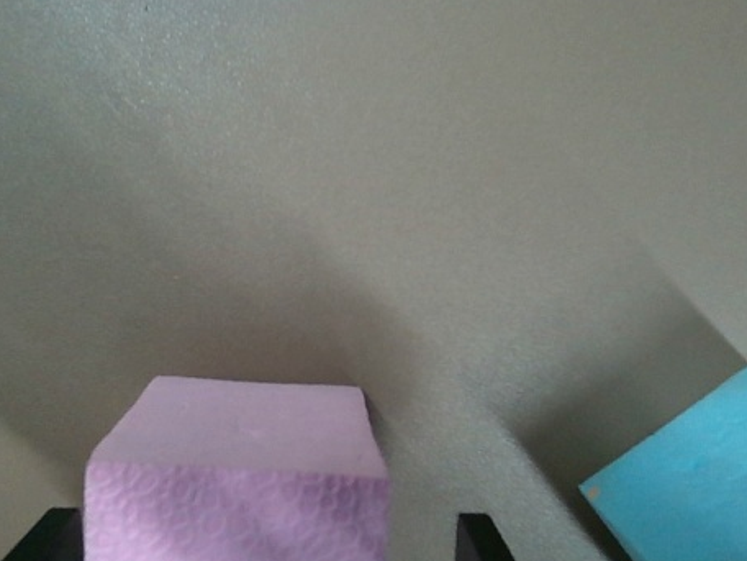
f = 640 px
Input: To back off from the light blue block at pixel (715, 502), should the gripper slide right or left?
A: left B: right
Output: A: left
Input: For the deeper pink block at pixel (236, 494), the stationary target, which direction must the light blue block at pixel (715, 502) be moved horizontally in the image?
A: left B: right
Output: A: left
